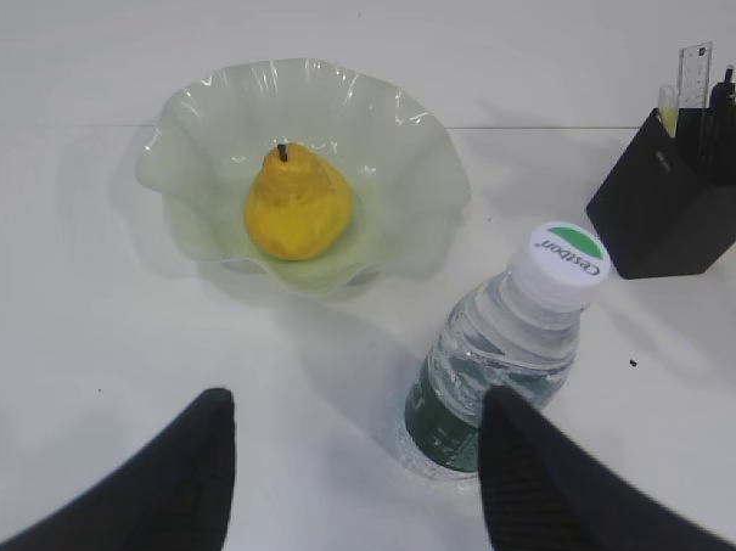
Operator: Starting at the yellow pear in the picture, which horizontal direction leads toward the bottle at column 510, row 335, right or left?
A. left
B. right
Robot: B. right
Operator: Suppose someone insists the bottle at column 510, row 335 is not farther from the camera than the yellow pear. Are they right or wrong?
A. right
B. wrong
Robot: A. right
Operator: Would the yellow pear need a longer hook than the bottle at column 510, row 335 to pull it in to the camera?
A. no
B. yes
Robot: B. yes
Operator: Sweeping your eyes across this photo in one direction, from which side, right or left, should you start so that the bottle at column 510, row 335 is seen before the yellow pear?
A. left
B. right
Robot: B. right
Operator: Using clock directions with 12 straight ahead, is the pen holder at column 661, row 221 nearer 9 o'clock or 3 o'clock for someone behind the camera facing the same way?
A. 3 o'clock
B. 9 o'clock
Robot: A. 3 o'clock
